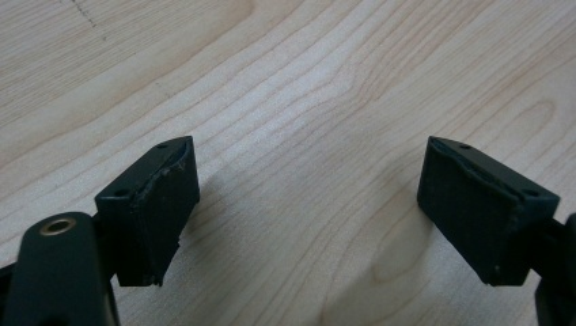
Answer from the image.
distance from camera to pixel (x=68, y=87) (inches):
4.7
pixel (x=465, y=69) camera depth (inches):
4.9
pixel (x=454, y=83) distance from lens (inches):
4.8
range to pixel (x=230, y=241) (inches):
3.7
3D distance between pixel (x=454, y=83) and pixel (x=230, y=241) (inches):
4.3
pixel (x=465, y=69) to pixel (x=68, y=87) straight line (inches):
6.5
estimated depth of pixel (x=226, y=125) (inches):
4.4
sensor-to-pixel (x=367, y=192) distance (inches):
4.0
